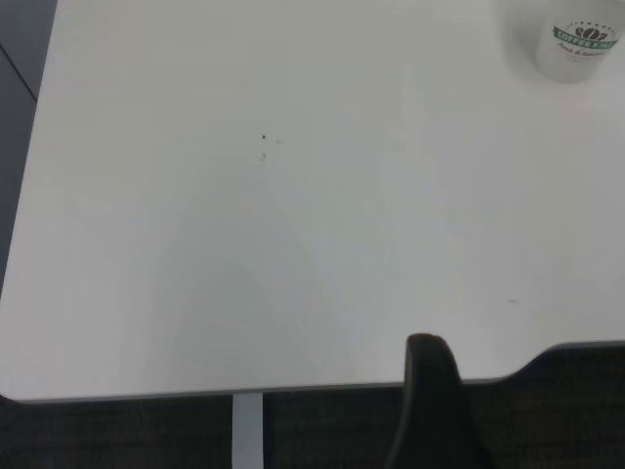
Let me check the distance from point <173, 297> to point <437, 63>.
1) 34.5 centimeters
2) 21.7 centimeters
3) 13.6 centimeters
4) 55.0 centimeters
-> 1) 34.5 centimeters
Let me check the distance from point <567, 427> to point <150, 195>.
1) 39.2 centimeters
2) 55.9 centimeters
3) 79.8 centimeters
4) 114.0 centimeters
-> 4) 114.0 centimeters
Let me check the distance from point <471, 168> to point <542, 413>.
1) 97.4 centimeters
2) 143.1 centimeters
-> 1) 97.4 centimeters
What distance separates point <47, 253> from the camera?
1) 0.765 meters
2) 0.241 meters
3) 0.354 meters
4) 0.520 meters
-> 4) 0.520 meters
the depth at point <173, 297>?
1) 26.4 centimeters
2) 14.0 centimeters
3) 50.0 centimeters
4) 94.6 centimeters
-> 3) 50.0 centimeters
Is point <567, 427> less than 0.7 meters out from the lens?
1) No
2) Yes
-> 1) No
